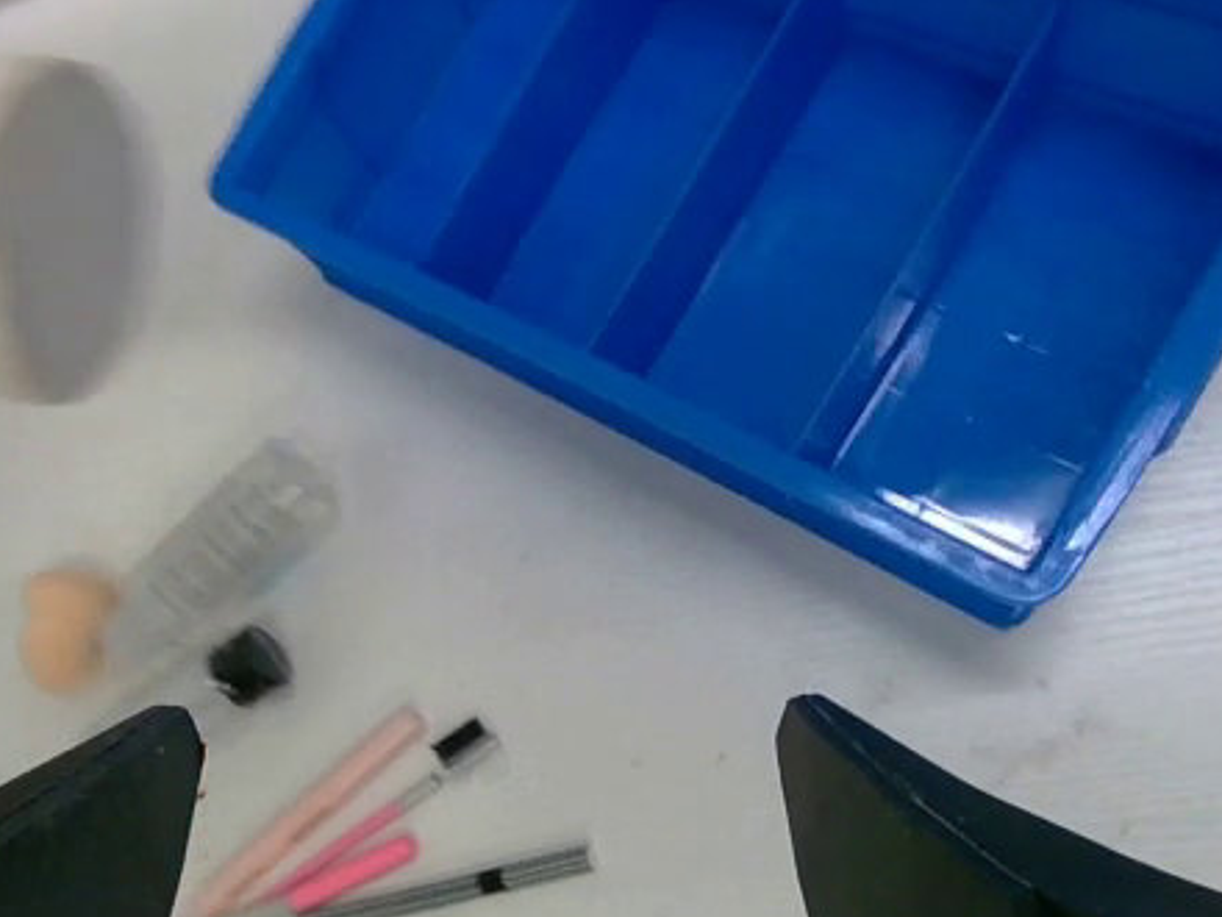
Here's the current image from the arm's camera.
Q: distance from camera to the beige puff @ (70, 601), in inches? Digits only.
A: 19.2
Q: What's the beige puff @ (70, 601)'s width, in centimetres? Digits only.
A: 3.3
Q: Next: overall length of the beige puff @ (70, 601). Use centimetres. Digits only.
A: 5.7
